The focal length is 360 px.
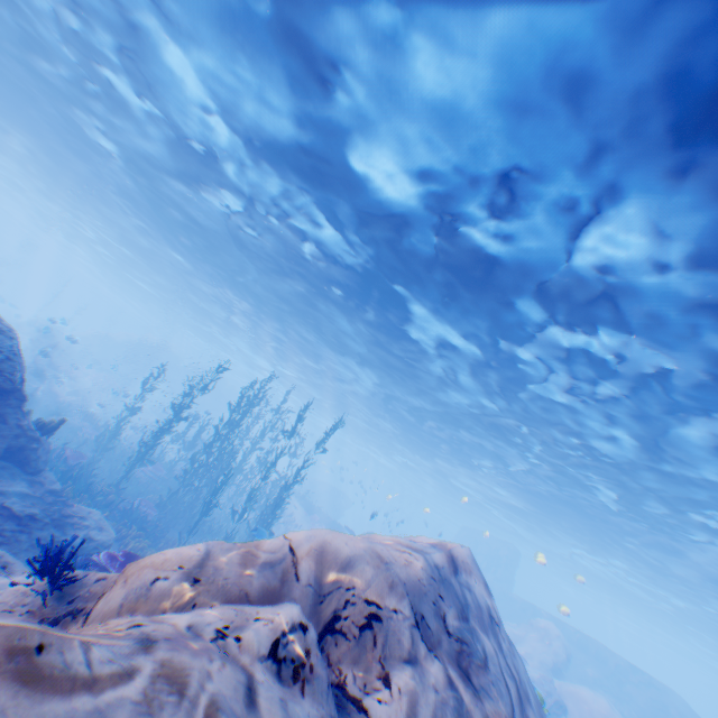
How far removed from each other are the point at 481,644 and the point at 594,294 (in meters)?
8.40

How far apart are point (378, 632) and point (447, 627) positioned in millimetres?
1061

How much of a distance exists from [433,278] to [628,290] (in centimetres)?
539

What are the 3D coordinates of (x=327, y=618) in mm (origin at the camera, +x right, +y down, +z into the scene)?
(-296, 2405, 3324)

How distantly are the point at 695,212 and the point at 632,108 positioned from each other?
230 centimetres

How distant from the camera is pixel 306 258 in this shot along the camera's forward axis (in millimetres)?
15609

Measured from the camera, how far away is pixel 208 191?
15.4m

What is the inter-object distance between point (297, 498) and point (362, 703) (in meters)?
30.9

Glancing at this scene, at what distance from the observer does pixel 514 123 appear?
6.91 metres

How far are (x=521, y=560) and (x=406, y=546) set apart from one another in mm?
73927

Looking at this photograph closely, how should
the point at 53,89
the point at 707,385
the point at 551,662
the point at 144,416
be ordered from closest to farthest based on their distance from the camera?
the point at 707,385, the point at 53,89, the point at 551,662, the point at 144,416

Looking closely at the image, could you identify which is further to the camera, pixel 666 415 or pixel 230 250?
pixel 230 250

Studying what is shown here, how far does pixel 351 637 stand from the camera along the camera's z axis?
10.7 ft

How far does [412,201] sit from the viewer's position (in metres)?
9.83

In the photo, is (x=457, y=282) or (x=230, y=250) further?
(x=230, y=250)

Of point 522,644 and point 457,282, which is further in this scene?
point 522,644

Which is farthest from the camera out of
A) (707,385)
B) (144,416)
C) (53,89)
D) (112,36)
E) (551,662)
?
(144,416)

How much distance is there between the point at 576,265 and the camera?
8.73 meters

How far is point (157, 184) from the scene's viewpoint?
17500mm

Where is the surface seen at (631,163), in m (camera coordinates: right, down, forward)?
(4.87, -3.50, 6.42)

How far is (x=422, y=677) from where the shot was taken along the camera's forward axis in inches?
122

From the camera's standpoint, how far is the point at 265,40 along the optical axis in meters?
8.27

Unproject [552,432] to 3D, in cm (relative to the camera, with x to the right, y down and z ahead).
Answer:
(899, 341, 1667)
